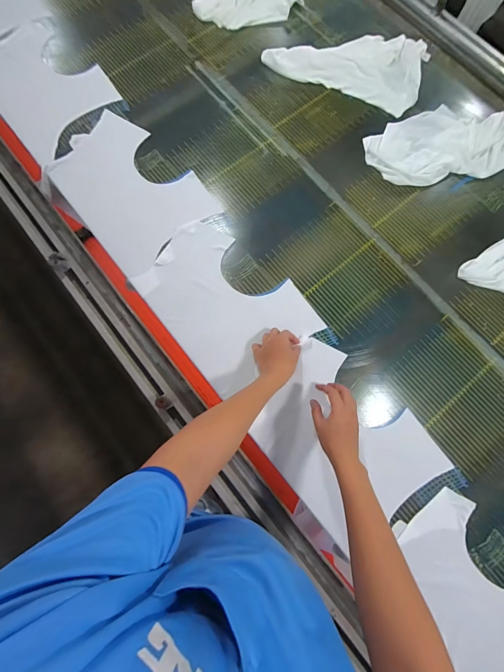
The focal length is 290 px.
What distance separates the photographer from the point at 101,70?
0.861 metres

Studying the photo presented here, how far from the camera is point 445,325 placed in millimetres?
696

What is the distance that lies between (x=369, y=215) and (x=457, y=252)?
236 millimetres

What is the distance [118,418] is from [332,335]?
1.257 m

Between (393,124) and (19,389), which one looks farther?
(19,389)

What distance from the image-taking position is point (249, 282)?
71.6 centimetres

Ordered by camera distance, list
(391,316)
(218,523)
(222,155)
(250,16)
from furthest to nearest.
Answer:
(250,16) > (222,155) > (391,316) > (218,523)

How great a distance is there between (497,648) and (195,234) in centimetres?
105.2

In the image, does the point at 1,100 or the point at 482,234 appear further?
the point at 1,100

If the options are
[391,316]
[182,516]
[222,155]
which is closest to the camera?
[182,516]

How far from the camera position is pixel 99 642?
6.68 inches

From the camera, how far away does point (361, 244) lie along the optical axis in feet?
2.435

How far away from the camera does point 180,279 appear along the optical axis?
28.24 inches

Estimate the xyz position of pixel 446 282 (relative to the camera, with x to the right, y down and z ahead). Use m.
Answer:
(0.478, -0.132, 0.720)

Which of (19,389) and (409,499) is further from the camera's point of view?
(19,389)

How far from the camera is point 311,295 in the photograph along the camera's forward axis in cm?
70.6

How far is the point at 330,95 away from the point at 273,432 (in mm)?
938

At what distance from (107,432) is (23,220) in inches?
43.15

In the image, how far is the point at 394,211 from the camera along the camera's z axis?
0.762 m

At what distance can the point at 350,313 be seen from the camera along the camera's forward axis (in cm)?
70.2

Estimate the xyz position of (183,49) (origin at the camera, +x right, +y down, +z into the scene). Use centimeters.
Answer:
(-20.5, -86.4, 88.3)

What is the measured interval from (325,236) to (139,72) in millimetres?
741

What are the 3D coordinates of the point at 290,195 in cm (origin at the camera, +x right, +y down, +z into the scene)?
(10.3, -37.2, 77.7)
